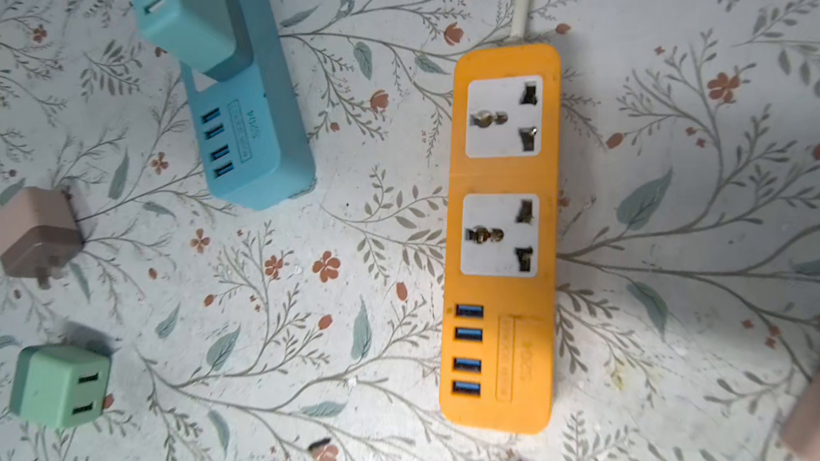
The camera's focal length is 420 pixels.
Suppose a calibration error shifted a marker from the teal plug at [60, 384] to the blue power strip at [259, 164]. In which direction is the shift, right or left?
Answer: right
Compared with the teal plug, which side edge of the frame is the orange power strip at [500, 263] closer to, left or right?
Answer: right
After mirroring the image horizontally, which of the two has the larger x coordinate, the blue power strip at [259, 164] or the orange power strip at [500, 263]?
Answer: the blue power strip
